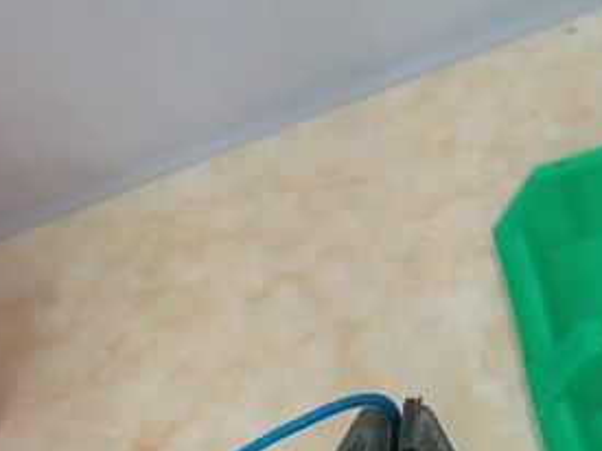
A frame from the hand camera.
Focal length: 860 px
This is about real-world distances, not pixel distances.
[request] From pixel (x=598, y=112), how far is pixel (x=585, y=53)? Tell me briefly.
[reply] Roughly 61 millimeters in a straight line.
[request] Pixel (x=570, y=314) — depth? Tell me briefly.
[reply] Depth: 530 millimeters.
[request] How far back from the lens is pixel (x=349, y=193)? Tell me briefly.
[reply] Depth: 668 millimeters.
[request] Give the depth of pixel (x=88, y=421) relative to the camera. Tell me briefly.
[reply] 653 millimeters, roughly.
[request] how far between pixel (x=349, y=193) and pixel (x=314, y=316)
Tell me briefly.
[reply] Looks like 106 millimeters.
